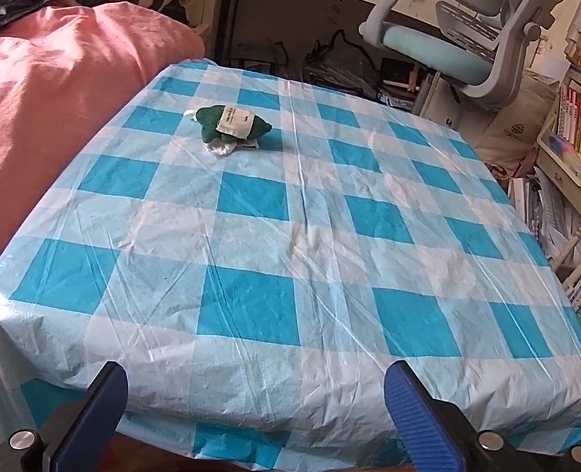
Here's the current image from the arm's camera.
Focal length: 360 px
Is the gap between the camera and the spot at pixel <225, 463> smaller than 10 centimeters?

no

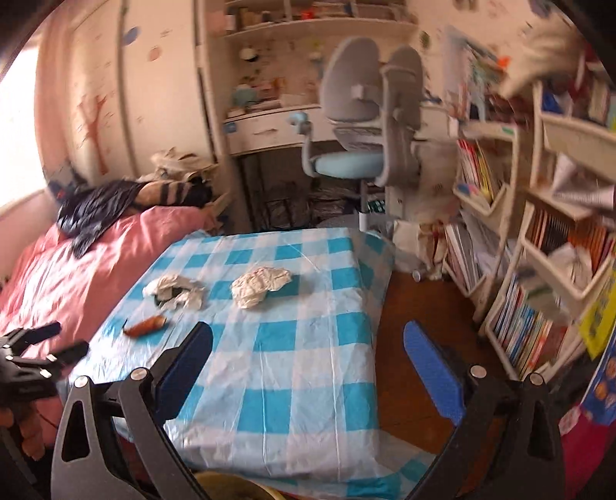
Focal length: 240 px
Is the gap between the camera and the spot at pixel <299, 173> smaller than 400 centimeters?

yes

